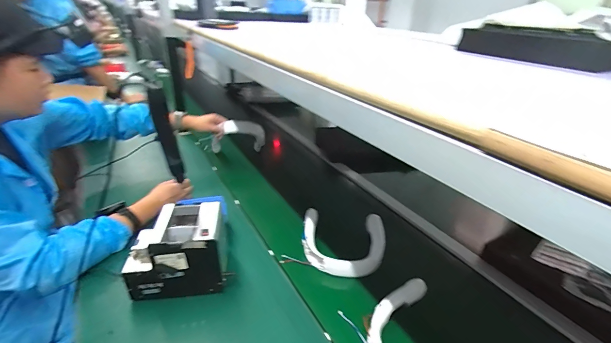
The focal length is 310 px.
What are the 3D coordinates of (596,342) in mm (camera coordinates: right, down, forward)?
(598, 351, 637)

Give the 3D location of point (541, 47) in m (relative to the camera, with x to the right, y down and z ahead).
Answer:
(0.572, -0.301, 0.750)

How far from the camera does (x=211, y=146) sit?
3.914 feet

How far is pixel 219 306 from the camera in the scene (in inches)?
24.16

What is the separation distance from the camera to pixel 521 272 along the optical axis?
0.753 metres

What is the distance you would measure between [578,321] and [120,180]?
1281mm

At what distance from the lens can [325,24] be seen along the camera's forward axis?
1612 millimetres

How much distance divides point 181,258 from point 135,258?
11.0 centimetres

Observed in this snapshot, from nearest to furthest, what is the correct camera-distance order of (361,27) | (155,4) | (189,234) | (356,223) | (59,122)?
(189,234)
(59,122)
(356,223)
(361,27)
(155,4)

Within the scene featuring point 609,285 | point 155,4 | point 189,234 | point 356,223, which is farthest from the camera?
point 155,4

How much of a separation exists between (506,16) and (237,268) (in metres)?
0.882

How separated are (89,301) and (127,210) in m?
0.225

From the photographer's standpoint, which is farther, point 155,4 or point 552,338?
point 155,4

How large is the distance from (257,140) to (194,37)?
426mm

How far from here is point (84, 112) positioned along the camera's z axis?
93.5 cm

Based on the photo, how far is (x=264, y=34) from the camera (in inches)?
61.20

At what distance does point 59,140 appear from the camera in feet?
2.834

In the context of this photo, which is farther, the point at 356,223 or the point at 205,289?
the point at 356,223

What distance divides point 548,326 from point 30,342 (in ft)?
3.789

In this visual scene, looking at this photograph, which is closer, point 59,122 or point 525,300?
point 525,300

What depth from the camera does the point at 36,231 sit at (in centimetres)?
60.8

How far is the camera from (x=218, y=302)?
0.623 metres

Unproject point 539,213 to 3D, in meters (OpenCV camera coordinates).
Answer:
(0.879, 0.159, 1.165)
